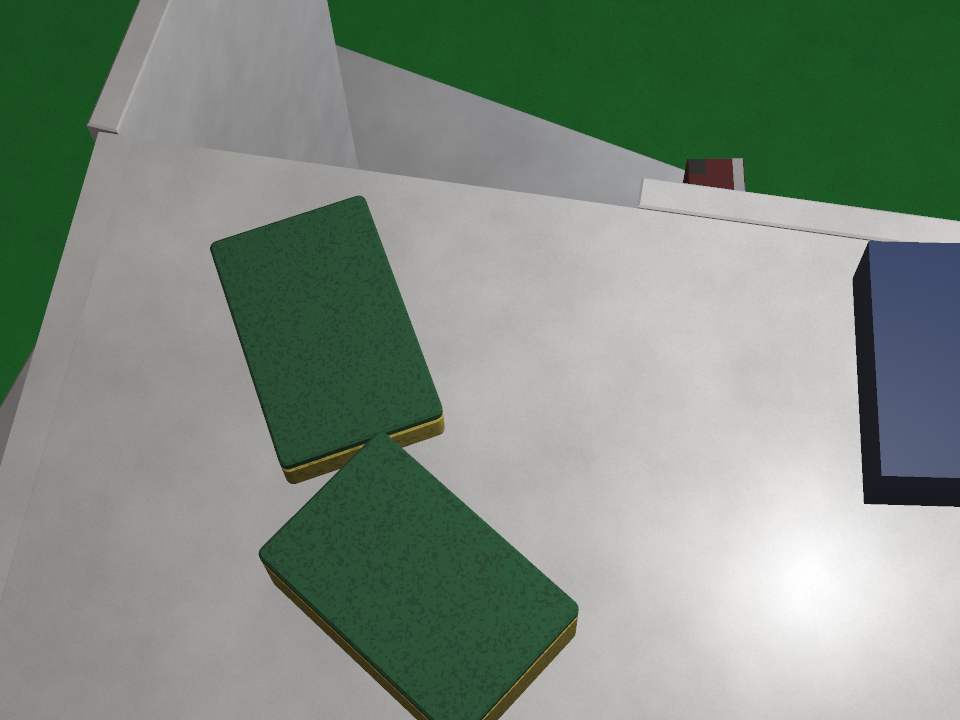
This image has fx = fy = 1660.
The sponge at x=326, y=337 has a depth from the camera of 0.63 meters.
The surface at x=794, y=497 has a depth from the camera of 0.63 meters.
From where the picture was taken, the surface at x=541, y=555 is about 0.62 meters away.
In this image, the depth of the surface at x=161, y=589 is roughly 0.62 meters.
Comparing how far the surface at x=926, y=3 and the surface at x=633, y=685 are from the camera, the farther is the surface at x=926, y=3.
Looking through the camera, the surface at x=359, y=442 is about 0.62 meters away.
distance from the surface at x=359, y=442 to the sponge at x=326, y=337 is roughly 0.04 meters
